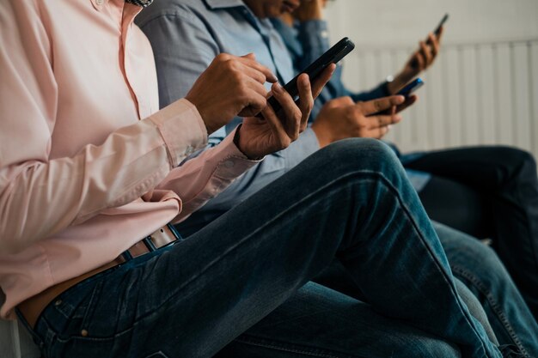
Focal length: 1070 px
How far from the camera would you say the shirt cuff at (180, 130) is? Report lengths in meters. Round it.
From where the picture was taken, the shirt cuff at (180, 130) is about 1.5 m away.
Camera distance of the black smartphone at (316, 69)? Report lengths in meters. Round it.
The black smartphone at (316, 69) appears at a camera distance of 1.6 m.
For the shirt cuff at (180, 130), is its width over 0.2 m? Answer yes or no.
no
